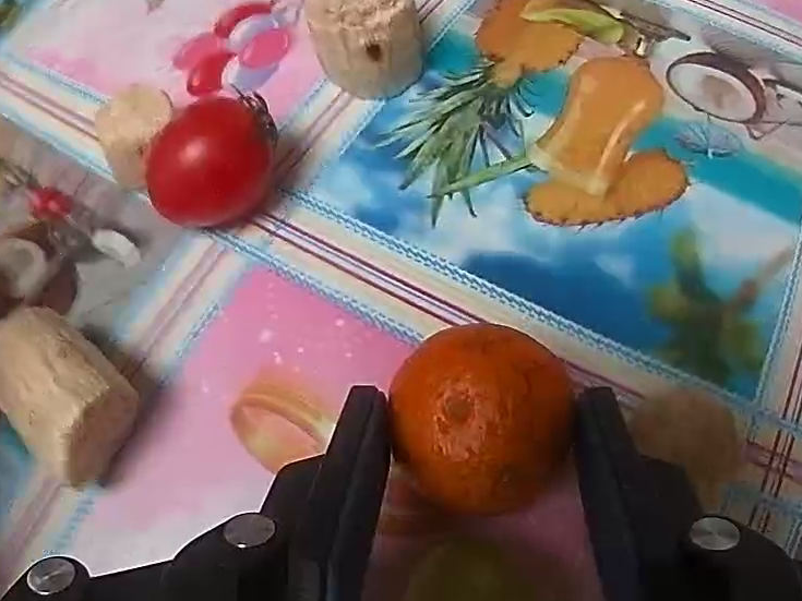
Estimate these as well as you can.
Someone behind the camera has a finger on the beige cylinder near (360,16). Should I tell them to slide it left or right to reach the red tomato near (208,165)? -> left
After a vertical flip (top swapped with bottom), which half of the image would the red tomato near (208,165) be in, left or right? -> left
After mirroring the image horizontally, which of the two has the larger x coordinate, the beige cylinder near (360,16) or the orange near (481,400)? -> the beige cylinder
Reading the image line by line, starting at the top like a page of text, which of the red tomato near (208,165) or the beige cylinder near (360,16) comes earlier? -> the beige cylinder
